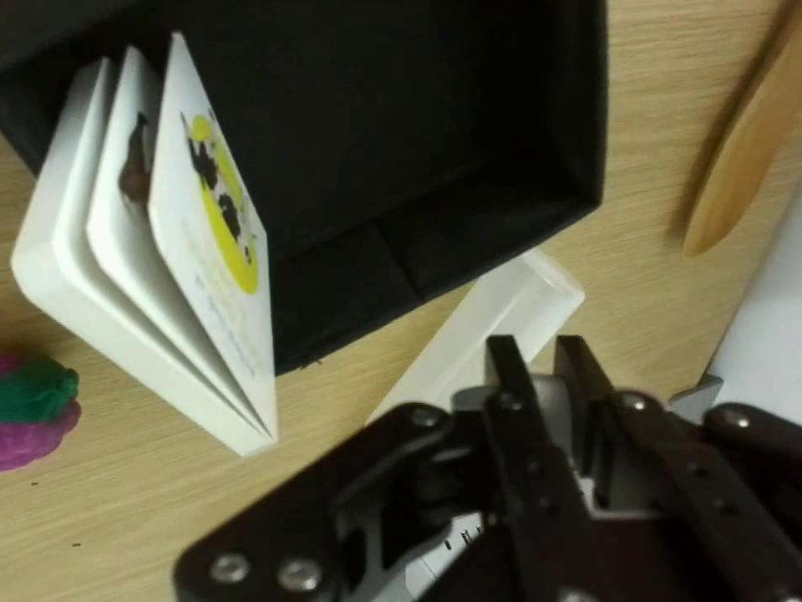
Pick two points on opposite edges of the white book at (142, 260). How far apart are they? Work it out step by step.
Actual size ≈ 10.6 cm
Opposite edges: (70, 90), (219, 440)
Size in the image = sqrt((219 - 70)^2 + (440 - 90)^2) = 380 px
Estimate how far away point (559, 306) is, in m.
0.313
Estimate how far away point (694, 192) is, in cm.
37.3
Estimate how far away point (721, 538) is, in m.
0.081
